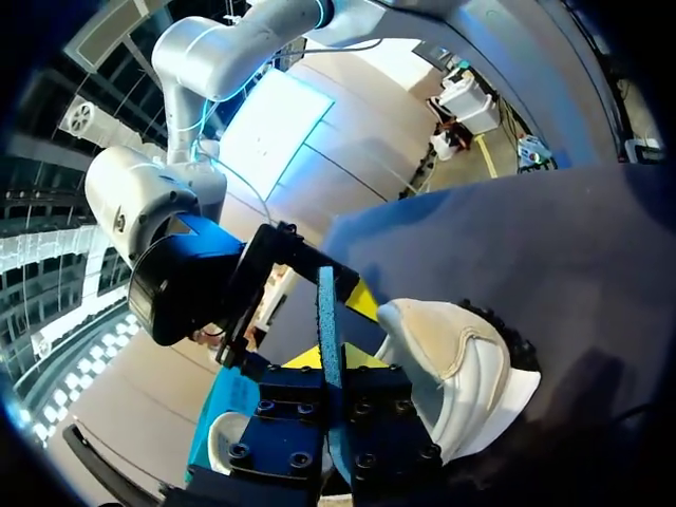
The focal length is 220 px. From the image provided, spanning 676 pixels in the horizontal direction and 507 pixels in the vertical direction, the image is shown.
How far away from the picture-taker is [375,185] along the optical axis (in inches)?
85.56

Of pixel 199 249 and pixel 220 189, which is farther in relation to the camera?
pixel 220 189

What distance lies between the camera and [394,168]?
2196mm

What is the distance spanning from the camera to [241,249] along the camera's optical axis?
15.9cm

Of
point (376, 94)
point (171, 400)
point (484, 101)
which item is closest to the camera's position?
point (484, 101)

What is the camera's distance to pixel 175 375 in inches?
66.47

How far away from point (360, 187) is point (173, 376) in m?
2.817

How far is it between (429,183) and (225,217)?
2098 millimetres

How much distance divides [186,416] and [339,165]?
2.882 m

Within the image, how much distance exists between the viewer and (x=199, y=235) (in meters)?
0.132

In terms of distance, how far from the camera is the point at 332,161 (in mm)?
2009

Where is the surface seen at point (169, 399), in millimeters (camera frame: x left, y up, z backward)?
(1599, -1353, -1363)

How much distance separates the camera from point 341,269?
14.7 cm

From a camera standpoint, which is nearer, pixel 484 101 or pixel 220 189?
pixel 220 189

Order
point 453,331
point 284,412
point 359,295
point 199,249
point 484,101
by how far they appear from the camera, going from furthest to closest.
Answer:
1. point 484,101
2. point 359,295
3. point 199,249
4. point 453,331
5. point 284,412

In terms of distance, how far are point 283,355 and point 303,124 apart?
1675mm

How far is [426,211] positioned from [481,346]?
1.010 ft

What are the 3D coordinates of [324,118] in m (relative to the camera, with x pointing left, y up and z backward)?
(0.111, 1.378, -1.890)

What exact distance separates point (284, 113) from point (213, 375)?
2.813 m

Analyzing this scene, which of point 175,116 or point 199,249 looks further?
point 175,116

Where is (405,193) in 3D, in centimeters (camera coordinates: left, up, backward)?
(-73.2, 69.0, -222.5)

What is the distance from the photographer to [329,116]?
1.898 m

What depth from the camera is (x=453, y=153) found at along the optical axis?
1852 millimetres
